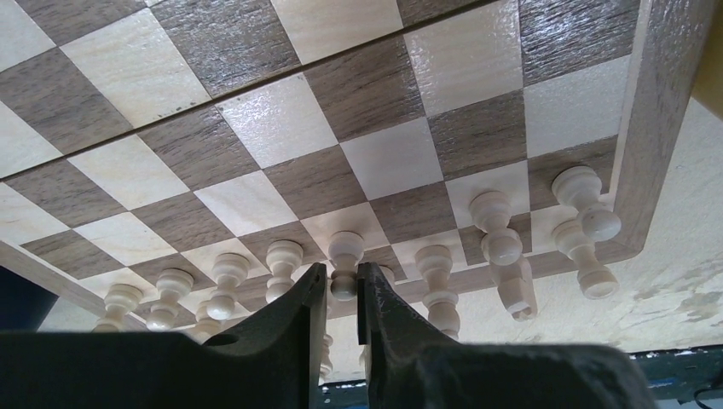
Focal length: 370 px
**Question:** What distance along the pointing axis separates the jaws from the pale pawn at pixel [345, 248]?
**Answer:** About 1.2 cm, forward only.

